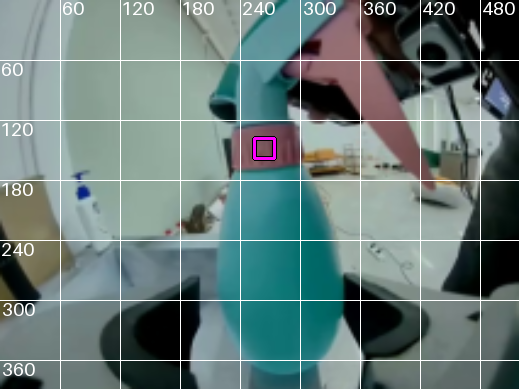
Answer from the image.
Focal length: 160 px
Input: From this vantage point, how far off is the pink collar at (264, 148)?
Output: Depth: 55 mm.
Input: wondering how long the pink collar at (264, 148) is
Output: Best guess, 26 mm.
